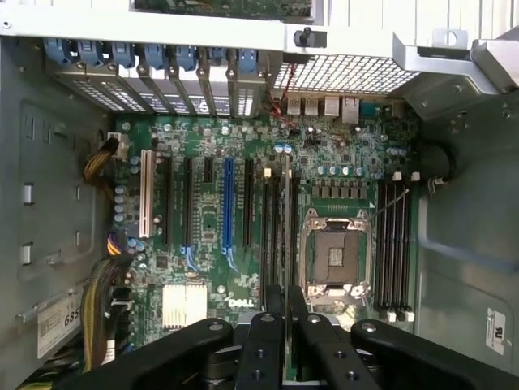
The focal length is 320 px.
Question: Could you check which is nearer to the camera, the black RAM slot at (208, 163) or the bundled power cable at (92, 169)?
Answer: bundled power cable

